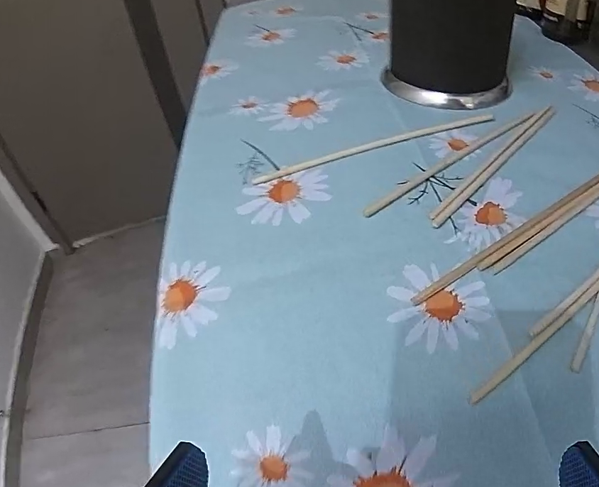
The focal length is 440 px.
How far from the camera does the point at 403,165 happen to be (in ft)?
0.961

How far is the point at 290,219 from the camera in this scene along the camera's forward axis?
0.274 m

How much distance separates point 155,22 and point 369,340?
1190 millimetres

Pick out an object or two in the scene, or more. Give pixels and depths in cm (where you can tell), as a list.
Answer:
- dark cylindrical utensil holder [449,32]: 29.7 cm
- door [49,38]
- daisy-print tablecloth [311,359]: 20.8 cm

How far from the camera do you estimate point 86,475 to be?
104.5cm

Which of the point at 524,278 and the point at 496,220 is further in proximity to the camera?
the point at 496,220

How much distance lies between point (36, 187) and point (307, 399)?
1.585 m

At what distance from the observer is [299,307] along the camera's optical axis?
229 millimetres

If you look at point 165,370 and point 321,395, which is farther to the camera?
point 165,370

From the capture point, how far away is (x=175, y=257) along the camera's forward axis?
0.272 m

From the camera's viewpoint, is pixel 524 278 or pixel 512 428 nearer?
pixel 512 428

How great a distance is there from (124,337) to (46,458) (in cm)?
48.0

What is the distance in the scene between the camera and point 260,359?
0.699 feet

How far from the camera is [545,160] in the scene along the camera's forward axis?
28.0 cm

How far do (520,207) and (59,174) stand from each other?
5.043 feet

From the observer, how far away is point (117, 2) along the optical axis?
100.5 centimetres

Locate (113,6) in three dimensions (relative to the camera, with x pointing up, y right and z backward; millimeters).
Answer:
(671, -539, -1011)

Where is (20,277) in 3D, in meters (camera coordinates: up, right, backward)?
(-0.073, -1.068, -1.422)
